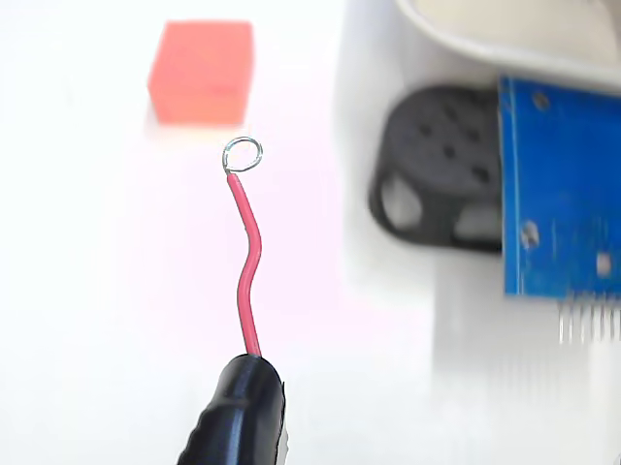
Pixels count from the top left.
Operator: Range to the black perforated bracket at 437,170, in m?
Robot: 0.281 m.
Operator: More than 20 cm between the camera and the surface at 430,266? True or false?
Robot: True.
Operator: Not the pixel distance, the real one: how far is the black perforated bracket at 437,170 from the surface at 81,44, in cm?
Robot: 26.0 cm.
